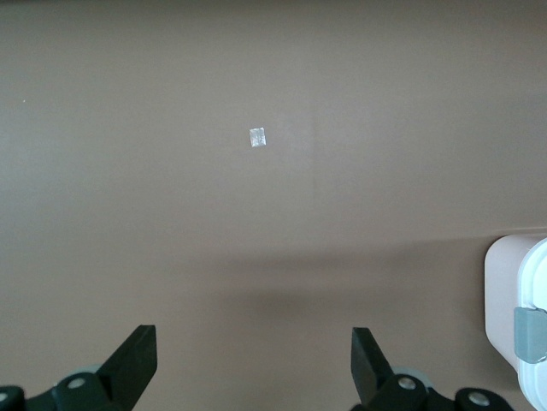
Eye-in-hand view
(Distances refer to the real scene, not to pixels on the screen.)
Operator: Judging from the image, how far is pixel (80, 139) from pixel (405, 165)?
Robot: Approximately 547 millimeters.
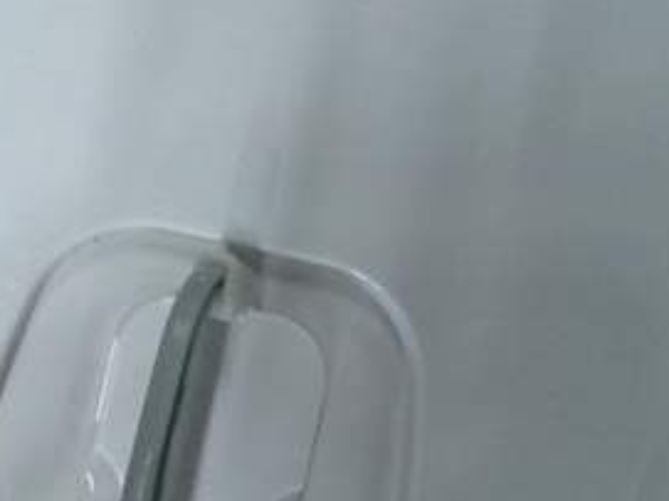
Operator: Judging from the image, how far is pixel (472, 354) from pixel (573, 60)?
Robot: Approximately 75 millimeters.
